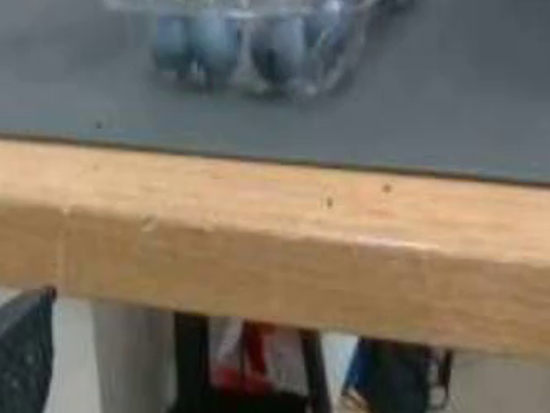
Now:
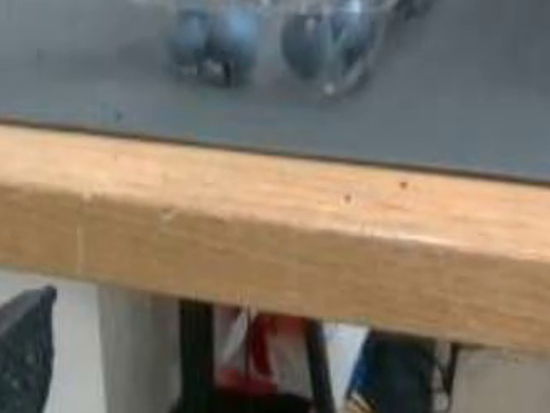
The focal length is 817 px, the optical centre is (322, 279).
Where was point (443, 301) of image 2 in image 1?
[428, 307]
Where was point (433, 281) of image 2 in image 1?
[417, 287]
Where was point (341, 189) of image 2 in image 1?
[324, 195]
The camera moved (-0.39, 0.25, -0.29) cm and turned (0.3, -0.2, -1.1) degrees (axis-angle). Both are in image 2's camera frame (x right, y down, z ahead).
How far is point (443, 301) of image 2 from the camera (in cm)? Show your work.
In image 1: (428, 307)
Lens distortion: small, but non-square pixels can throw off triangulation
Depth by eye ≈ 21.8 cm
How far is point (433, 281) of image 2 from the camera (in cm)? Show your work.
In image 1: (417, 287)
Lens distortion: small
Without the rotation = (417, 287) rotated by (-0.3, 0.2, 1.1) degrees = (420, 293)
Shift in x = 420 - 433 = -13 px
Pixels from centre = 420 - 322 = 98 px
Depth = (focal length * move right - pixels from centre * move ahead) / shift = (817 * (-0.39) - 98 * (-0.29)) / (-13) = (-318.63 - (-28.42)) / (-13) = -290.21 / (-13) = 22.3 cm
